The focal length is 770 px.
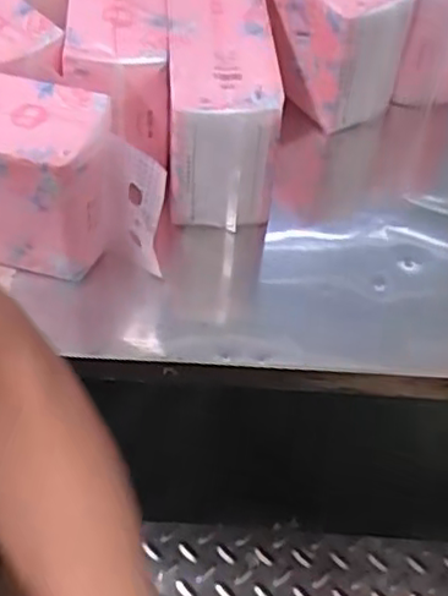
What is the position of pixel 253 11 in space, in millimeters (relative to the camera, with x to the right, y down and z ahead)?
(25, -242, 652)

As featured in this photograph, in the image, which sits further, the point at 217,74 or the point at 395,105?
the point at 395,105

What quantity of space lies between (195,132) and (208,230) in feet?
0.37

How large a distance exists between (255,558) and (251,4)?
56.3 cm

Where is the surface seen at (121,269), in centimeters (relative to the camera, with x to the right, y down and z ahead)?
(-8.6, -2.4, 64.7)

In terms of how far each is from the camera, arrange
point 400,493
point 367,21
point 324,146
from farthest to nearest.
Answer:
point 400,493 → point 324,146 → point 367,21

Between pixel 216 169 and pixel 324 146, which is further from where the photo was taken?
pixel 324 146

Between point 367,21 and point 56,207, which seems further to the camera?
point 367,21

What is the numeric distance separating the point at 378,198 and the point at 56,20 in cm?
38.9

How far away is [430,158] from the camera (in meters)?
0.82

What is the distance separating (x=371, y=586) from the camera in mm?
832

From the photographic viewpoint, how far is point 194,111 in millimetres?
582

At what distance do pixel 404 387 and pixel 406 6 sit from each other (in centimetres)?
35.7

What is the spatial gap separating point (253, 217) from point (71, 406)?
356 mm

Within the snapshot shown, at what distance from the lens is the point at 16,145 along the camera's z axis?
53.5 centimetres

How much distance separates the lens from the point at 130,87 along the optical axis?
630 millimetres

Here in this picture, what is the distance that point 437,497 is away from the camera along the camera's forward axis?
4.124 feet

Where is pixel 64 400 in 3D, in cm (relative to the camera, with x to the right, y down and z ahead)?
(-7.5, 4.8, 35.9)

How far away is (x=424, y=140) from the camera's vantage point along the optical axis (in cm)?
82.6

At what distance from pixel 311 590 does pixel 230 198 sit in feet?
1.46

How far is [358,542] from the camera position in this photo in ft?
2.81

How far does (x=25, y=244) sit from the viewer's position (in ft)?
1.96

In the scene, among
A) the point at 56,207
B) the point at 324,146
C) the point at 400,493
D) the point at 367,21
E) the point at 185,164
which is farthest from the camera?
the point at 400,493
